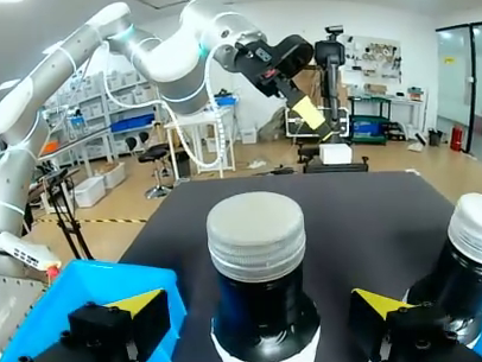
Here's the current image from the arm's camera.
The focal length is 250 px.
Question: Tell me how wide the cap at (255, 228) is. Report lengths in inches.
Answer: 1.4 inches

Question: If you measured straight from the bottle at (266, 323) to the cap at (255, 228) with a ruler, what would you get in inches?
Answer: 1.8 inches

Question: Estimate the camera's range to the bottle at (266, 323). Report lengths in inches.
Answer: 4.0 inches

